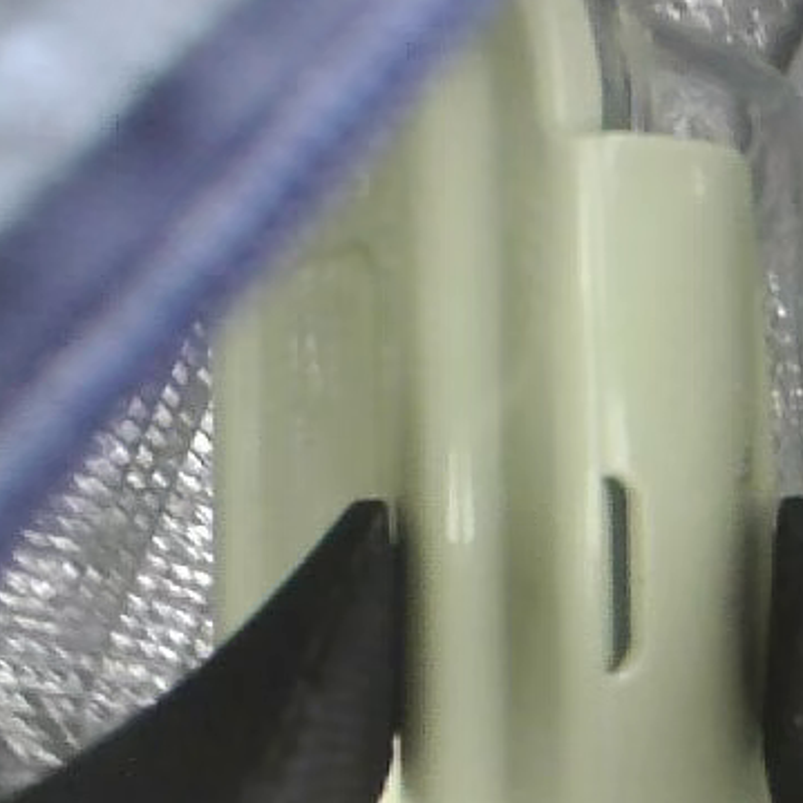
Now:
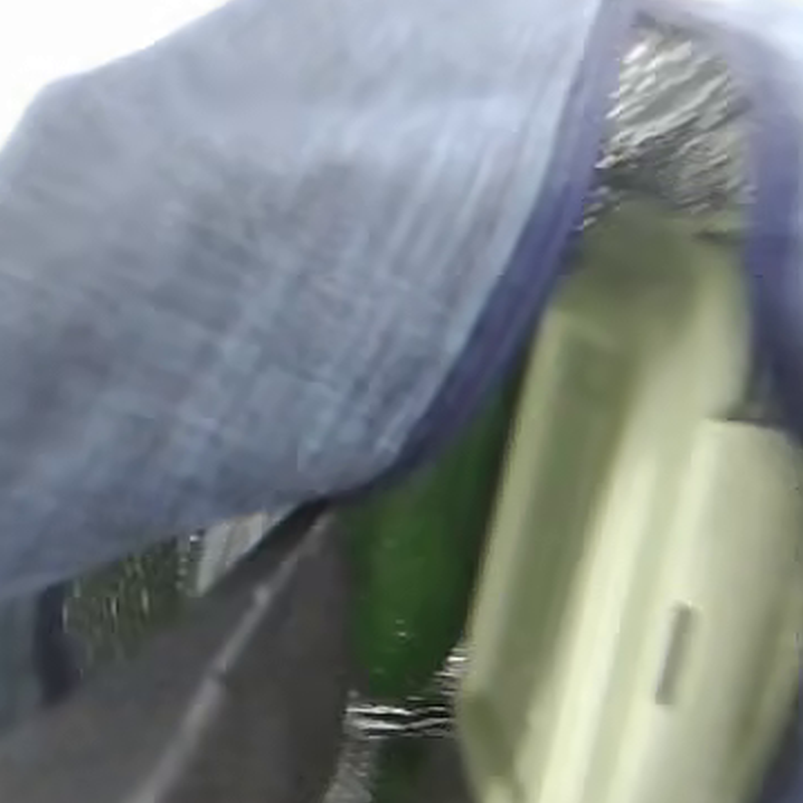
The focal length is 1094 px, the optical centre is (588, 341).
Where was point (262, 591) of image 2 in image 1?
on the gripper
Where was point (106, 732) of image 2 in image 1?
on the gripper
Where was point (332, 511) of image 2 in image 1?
on the gripper
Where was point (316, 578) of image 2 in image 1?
on the gripper
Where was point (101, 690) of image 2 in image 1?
on the gripper
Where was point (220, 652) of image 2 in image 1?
on the gripper
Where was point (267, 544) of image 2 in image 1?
on the gripper
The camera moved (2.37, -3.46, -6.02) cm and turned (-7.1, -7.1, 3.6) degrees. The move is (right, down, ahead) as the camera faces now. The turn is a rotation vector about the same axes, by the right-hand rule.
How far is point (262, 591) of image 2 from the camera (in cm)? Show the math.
In image 1: it moves with the camera, so can't triangulate
Depth by eye ≈ 9.4 cm
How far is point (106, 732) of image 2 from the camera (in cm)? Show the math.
In image 1: it moves with the camera, so can't triangulate
Depth by eye ≈ 7.5 cm
